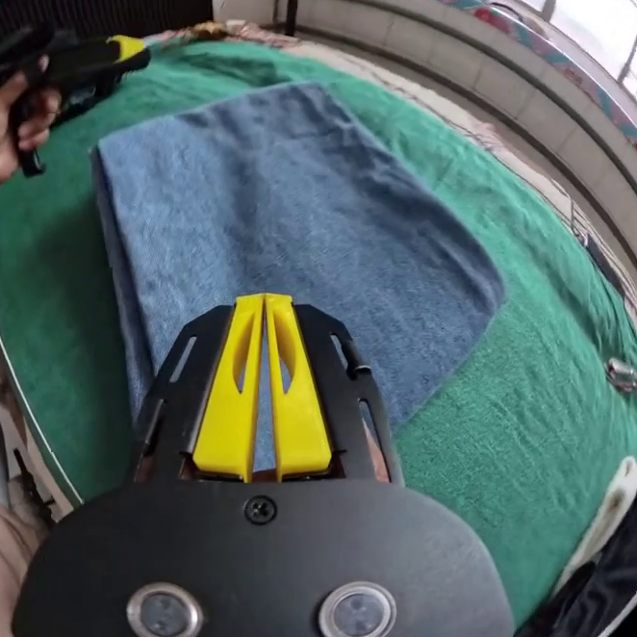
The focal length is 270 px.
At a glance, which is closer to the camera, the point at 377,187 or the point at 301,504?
the point at 301,504

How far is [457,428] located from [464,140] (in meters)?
0.495

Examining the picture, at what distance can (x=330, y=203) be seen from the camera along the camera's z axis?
0.249 m

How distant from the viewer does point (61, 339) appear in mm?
180

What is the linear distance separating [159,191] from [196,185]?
3.8 cm

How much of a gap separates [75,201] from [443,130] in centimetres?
61.4

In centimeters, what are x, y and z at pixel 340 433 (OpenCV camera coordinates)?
(0.6, 3.0, 6.9)

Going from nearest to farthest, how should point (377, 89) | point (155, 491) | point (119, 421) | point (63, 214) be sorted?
point (155, 491), point (119, 421), point (63, 214), point (377, 89)

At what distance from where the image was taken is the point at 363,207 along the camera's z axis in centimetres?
25.1

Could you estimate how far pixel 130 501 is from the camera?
40mm

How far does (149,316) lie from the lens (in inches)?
7.09

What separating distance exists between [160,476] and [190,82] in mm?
671

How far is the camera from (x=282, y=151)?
25.0 centimetres

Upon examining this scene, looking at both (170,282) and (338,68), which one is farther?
(338,68)

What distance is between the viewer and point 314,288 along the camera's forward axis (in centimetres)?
22.8

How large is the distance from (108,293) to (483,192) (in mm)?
520

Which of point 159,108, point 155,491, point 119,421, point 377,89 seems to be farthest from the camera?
point 377,89

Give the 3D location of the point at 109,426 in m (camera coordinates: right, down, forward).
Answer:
(-0.169, 0.094, 0.170)

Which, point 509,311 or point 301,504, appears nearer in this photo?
point 301,504

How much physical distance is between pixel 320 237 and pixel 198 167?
146mm

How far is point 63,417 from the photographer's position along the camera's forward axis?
160 mm

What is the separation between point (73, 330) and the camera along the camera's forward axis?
0.611 feet

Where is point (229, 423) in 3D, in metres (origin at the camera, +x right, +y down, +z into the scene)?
(-0.023, 0.029, 0.067)
